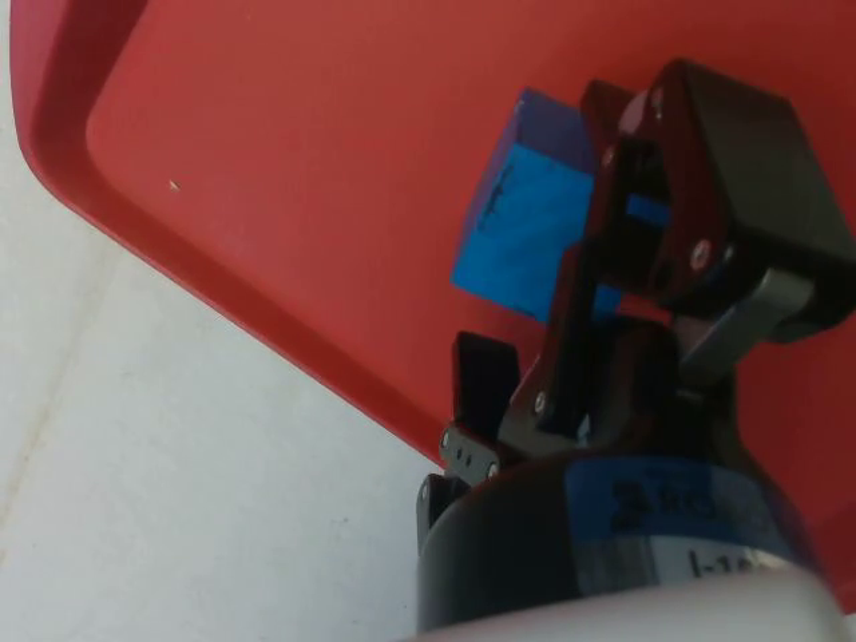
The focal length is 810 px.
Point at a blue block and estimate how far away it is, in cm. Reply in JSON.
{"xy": [520, 228], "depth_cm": 22.9}
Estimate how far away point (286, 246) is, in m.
0.306
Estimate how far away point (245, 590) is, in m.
0.430
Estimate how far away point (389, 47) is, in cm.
25.8
